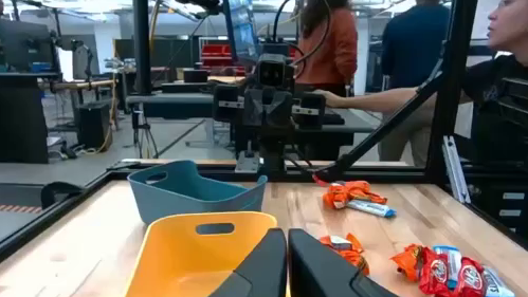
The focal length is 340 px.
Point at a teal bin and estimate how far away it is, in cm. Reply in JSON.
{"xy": [171, 199], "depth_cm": 48.2}
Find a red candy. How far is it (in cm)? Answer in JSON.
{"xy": [470, 291], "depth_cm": 36.3}
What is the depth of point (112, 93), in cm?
465.0
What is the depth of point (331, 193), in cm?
64.4
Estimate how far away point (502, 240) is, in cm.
51.0
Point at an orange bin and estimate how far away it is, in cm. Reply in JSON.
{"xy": [190, 258], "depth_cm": 41.3}
